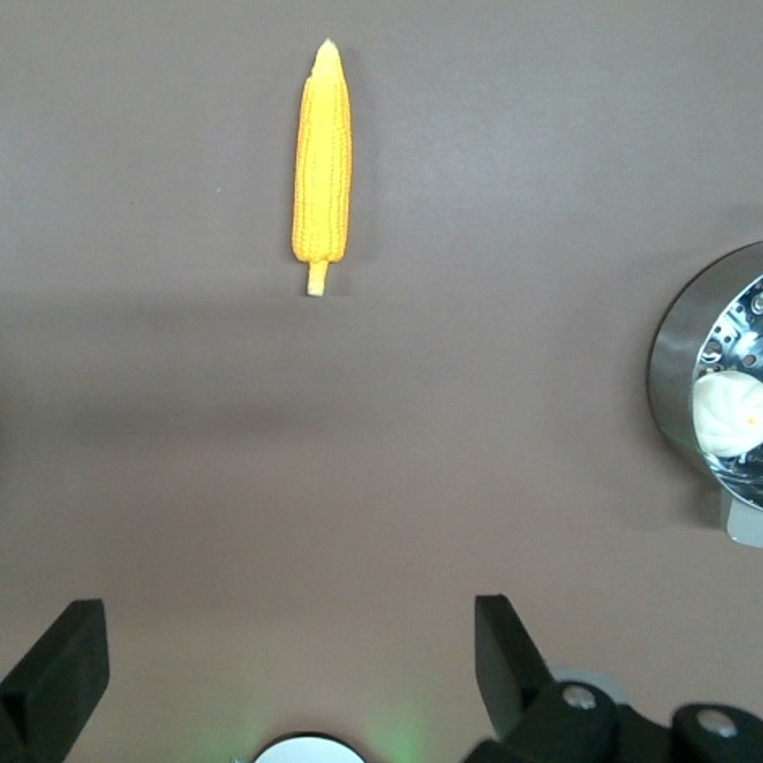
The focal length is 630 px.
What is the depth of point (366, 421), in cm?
61.4
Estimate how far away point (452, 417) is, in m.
0.61
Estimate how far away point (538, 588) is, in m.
0.65
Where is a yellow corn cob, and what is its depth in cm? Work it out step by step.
Location: (321, 164)
Opposite edges: (317, 295), (330, 41)
Span in the image = √((330 − 317)² + (295 − 41)²) = 254 px
True span ≈ 21.0 cm
Distance = focal length × true span ÷ span in the image = 630 × 21.0 ÷ 254 = 52.1 cm
